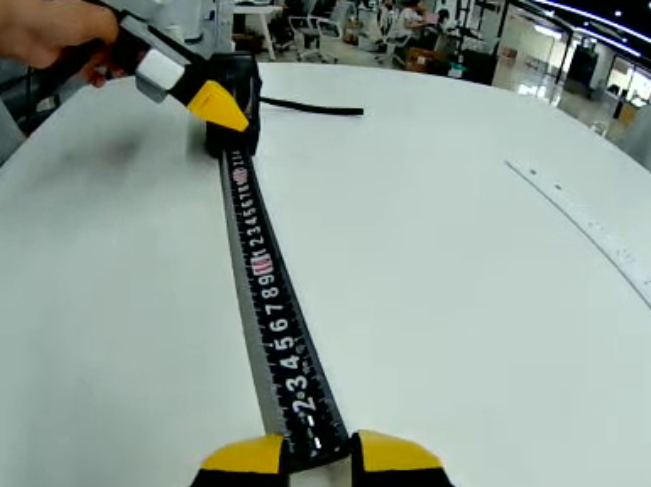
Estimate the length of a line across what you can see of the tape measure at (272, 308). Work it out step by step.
Actual size: about 2.7 cm
Endpoints: (242, 319), (296, 300)
Size in the image = sqrt((296 - 242)^2 + (319 - 300)^2) = 57 px
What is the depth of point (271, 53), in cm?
375.3
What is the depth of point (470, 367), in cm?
16.5
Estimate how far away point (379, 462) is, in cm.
8.5
